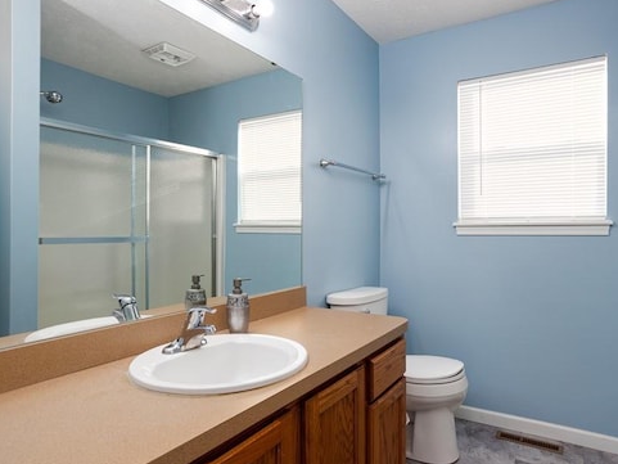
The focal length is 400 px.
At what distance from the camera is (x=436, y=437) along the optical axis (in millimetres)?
1979

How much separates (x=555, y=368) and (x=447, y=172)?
4.25ft

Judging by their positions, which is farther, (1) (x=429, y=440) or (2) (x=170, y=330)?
(1) (x=429, y=440)

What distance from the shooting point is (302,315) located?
5.93 ft

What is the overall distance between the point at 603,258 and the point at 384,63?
182 centimetres

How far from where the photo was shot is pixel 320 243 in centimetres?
216

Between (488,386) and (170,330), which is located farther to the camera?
(488,386)

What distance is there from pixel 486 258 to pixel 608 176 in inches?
30.4

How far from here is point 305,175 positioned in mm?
2035

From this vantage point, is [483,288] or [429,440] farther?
[483,288]

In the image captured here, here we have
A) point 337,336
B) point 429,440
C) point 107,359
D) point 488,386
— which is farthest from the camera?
point 488,386

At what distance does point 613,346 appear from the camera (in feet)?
6.55

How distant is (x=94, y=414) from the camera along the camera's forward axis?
86cm

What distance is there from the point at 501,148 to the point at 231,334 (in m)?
1.90

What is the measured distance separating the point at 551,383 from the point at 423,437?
829 millimetres

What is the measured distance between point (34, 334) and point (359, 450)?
1024mm

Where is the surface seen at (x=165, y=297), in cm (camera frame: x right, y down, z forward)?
(-48, 22, 139)

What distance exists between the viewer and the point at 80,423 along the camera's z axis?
83 centimetres

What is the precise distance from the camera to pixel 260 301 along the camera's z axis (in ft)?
5.69

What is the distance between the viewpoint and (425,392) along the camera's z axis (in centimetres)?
191

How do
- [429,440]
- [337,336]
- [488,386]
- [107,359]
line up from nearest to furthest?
[107,359], [337,336], [429,440], [488,386]

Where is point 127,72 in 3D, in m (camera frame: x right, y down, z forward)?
(-0.56, -0.50, 1.31)

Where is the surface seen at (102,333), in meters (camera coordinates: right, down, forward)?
(-0.57, 0.28, 1.18)
